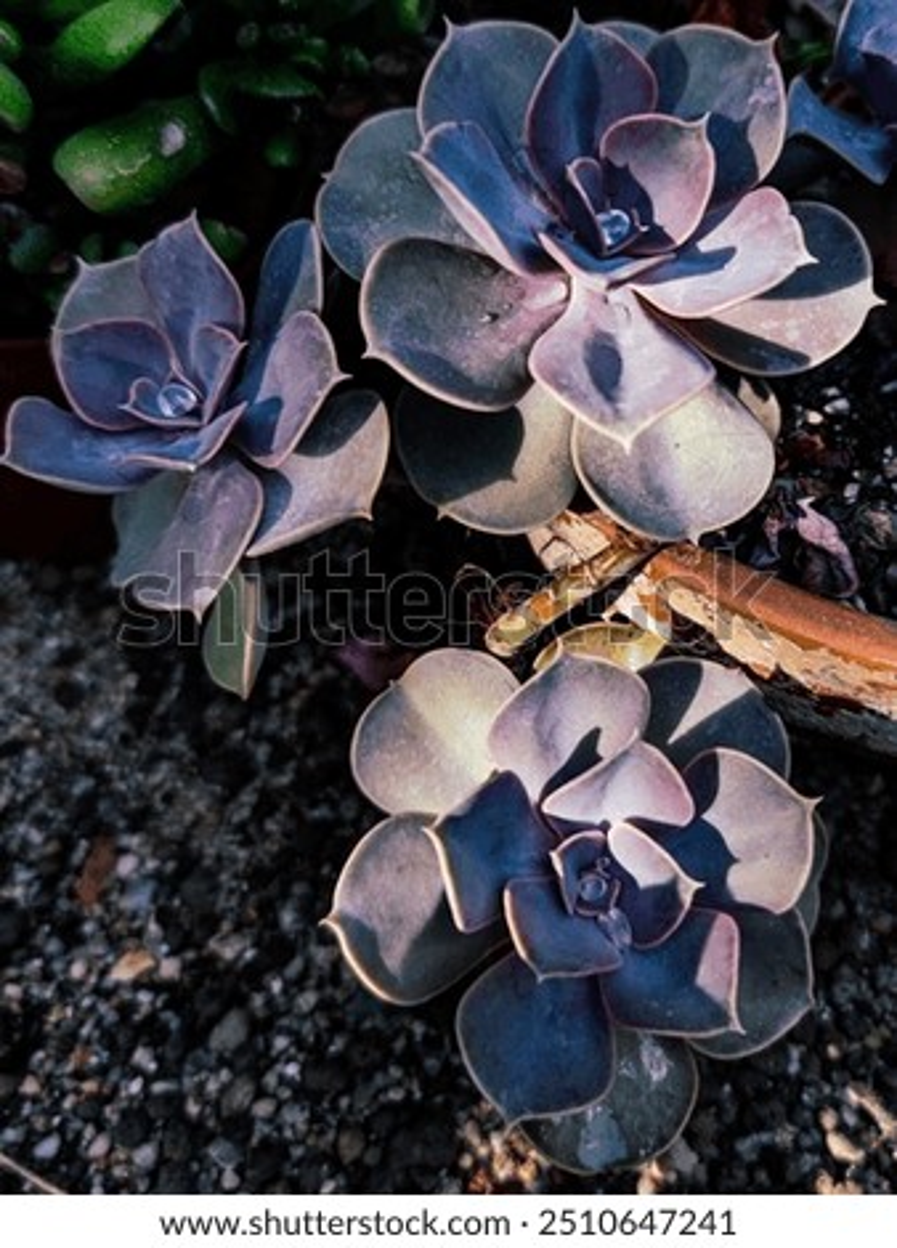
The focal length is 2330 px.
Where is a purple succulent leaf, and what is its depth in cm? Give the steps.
Pixel: (457, 319)
Edges: (364, 285), (529, 349)
Size in pixels = √((529 - 364)² + (349 - 285)²) = 177 px
Real size ≈ 3.9 cm
Depth = focal length × real size / size in pixels = 2330 × 3.9 / 177 = 51.3 cm
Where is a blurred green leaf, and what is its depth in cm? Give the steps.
Pixel: (136, 155)
Edges: (65, 181), (208, 123)
Size in pixels = √((208 - 65)² + (181 - 123)²) = 154 px
Real size ≈ 3.8 cm
Depth = focal length × real size / size in pixels = 2330 × 3.8 / 154 = 57.5 cm
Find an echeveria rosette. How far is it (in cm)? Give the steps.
Pixel: (590, 269)
Edges: (521, 25), (659, 535)
Size in pixels = √((659 - 521)² + (535 - 25)²) = 528 px
Real size ≈ 11.8 cm
Depth = focal length × real size / size in pixels = 2330 × 11.8 / 528 = 52.1 cm
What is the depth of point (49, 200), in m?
0.611
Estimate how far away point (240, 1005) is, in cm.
62.3
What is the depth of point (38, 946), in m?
0.638
